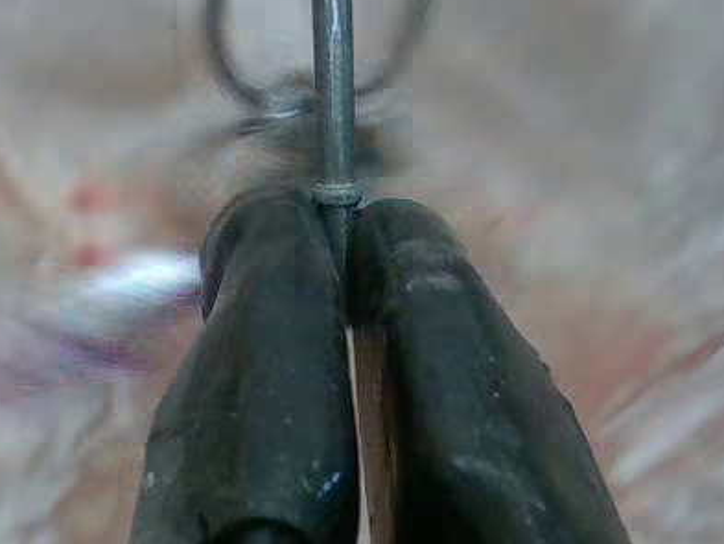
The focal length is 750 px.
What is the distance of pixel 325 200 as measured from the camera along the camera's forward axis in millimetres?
100

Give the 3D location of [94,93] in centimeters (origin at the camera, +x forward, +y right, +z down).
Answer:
(19.5, -7.4, -4.9)

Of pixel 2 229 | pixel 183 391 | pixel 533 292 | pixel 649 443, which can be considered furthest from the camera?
pixel 649 443

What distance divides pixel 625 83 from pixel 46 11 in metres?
0.160

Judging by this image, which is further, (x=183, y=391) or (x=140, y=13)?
(x=140, y=13)

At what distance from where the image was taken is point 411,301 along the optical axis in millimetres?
70

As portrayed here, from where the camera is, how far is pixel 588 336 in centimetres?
27.6

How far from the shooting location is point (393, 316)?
7.0 centimetres

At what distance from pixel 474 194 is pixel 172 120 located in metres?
0.094

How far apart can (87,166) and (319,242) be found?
15.2 centimetres

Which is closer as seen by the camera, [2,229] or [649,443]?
[2,229]

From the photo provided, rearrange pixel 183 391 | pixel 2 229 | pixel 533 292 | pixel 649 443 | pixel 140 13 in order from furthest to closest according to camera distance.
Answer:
pixel 649 443 > pixel 533 292 > pixel 2 229 > pixel 140 13 > pixel 183 391

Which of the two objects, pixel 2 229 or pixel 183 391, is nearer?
pixel 183 391

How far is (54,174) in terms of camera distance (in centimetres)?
20.9

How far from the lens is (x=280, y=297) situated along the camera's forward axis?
0.067 meters

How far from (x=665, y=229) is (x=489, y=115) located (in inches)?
3.05

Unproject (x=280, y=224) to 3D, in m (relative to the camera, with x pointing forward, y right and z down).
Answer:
(0.084, -0.010, -0.006)

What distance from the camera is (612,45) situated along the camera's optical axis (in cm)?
20.7

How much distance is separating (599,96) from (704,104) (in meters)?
0.032

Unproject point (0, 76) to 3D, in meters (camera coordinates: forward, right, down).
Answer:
(0.188, -0.098, -0.053)

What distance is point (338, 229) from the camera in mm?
96

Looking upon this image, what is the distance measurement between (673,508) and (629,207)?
0.172 m

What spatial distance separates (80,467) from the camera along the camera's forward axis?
0.965 ft
